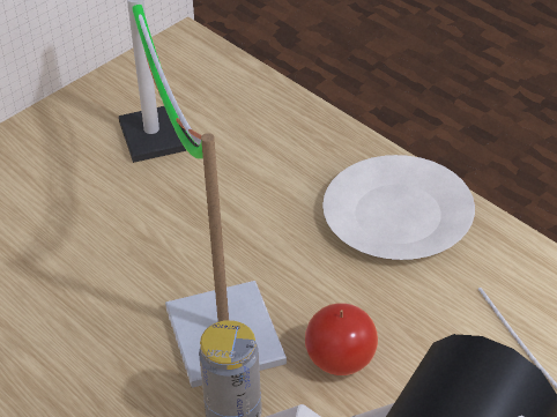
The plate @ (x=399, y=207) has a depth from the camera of 1.63 metres.
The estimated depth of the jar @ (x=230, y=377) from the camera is 1.31 metres.
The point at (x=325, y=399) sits 1.42 metres from the camera.
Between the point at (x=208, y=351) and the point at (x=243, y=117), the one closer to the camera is the point at (x=208, y=351).
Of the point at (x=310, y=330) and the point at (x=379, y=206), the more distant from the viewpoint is the point at (x=379, y=206).
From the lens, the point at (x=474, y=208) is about 1.61 metres away.
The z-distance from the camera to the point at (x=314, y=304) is 1.52 metres.
